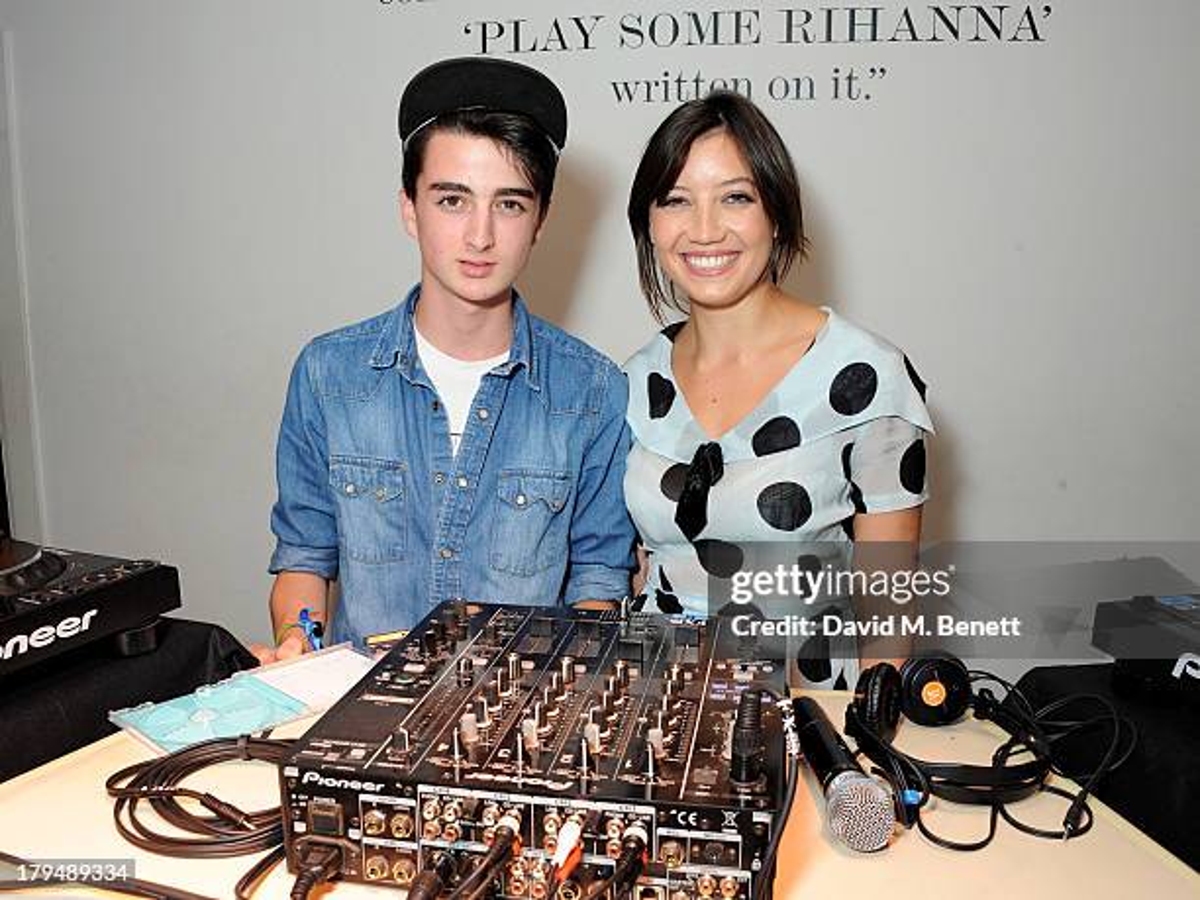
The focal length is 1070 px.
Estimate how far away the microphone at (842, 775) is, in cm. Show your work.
Edge pixels: (811, 697), (867, 853)
Physical size parallel to the image plane ≈ 15.6 cm
Size in the image = √((867 - 811)² + (853 - 697)²) = 166 px
Depth = focal length · physical size / size in the image = 1070 · 15.6 / 166 = 100.6 cm
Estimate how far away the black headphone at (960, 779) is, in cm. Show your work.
Edge pixels: (908, 661), (1002, 807)
Physical size parallel to the image plane ≈ 19.5 cm
Size in the image = √((1002 - 908)² + (807 - 661)²) = 174 px
Depth = focal length · physical size / size in the image = 1070 · 19.5 / 174 = 119.9 cm
